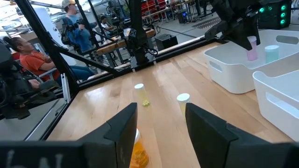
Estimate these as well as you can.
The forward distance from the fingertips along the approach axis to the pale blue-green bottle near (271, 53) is 24.9 cm.
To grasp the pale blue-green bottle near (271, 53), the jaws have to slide right.
